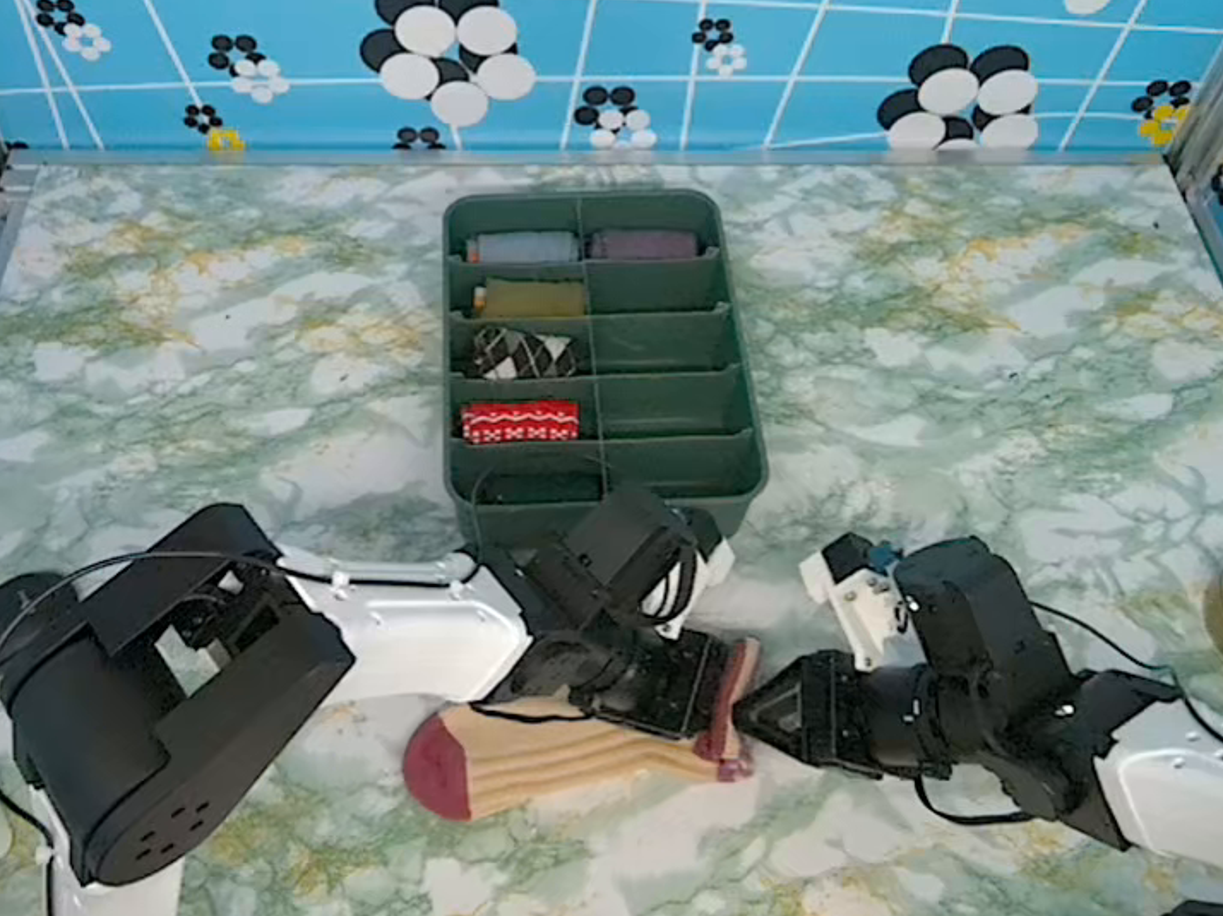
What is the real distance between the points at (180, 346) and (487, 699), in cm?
52.0
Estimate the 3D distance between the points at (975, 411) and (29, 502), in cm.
76.9
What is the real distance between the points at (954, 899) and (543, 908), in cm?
26.4
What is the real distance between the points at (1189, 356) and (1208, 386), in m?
0.033
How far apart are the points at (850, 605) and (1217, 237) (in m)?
0.663
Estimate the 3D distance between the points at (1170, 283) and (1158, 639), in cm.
35.3
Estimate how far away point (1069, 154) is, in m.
1.256
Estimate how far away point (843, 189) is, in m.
1.204
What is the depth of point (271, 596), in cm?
53.1
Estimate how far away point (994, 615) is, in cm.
69.0
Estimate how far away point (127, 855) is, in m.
0.476
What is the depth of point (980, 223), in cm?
117.2
